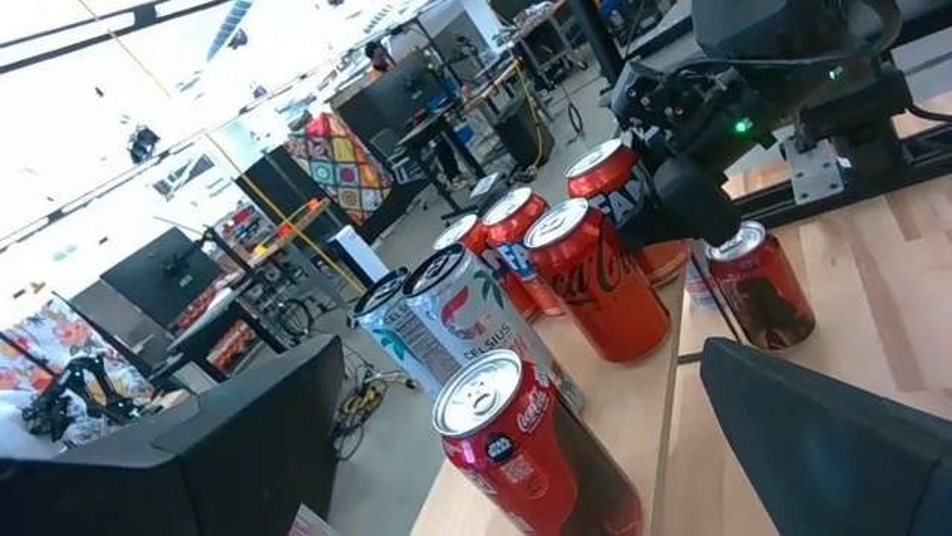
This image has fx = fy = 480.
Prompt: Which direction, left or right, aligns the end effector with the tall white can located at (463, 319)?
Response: Going by the photo, left.

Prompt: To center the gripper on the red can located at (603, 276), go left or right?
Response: From what I can see, right.

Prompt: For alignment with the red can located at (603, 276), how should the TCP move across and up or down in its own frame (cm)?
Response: In the gripper's frame, pointing the fingers straight at the red can located at (603, 276) calls for a shift of 7 cm to the right and 6 cm down.

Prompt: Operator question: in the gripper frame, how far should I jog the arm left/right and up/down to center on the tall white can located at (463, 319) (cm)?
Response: It's 2 cm to the left and 8 cm down.

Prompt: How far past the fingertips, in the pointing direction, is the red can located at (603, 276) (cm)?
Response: Around 22 cm to go.

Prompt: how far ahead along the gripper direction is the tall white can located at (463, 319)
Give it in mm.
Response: Still 186 mm.

